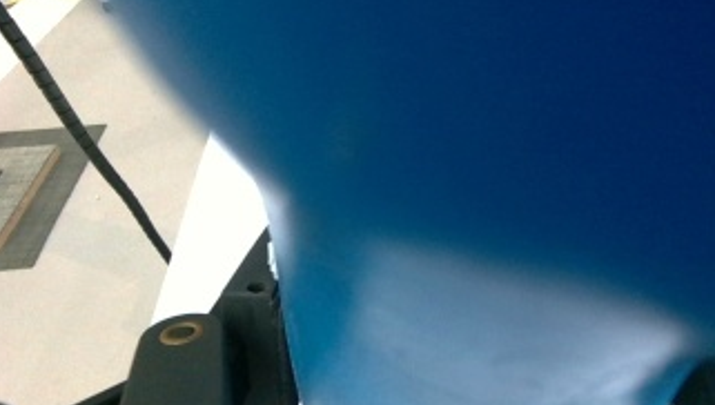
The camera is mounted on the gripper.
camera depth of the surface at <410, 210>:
0.05 metres
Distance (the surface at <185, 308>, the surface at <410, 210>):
0.28 metres
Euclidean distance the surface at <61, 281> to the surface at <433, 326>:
1.59 metres
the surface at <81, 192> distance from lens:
1.66 metres
